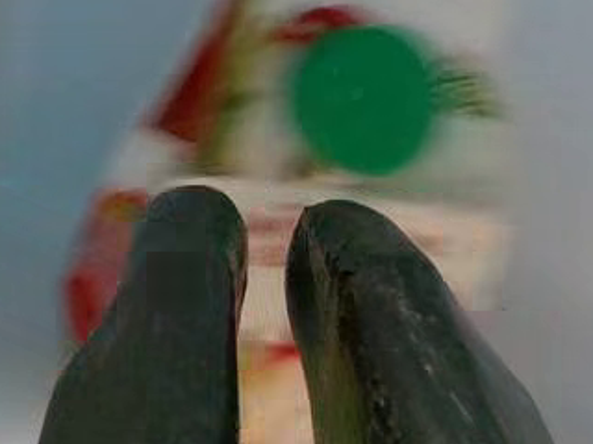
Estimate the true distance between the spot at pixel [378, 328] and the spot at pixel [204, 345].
1.6 centimeters.
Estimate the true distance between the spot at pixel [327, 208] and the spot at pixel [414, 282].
2.1 centimeters.
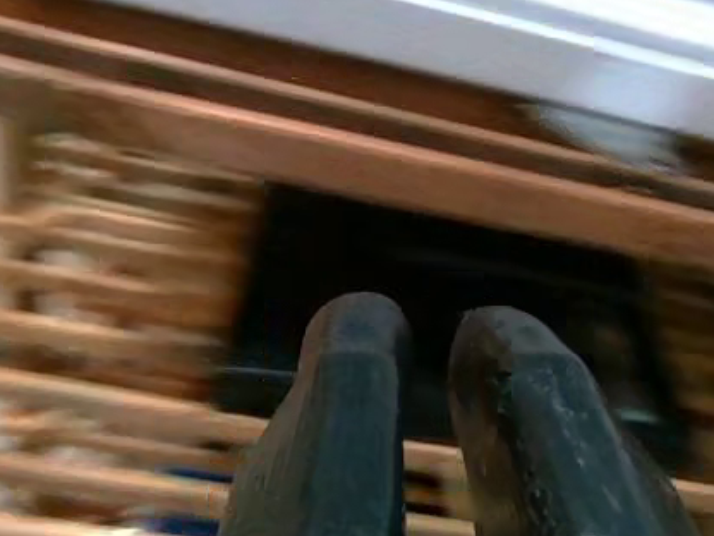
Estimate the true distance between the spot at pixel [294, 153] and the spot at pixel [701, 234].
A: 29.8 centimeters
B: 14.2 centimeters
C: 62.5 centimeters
B
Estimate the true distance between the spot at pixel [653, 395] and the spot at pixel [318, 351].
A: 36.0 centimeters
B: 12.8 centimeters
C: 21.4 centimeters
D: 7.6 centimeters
A
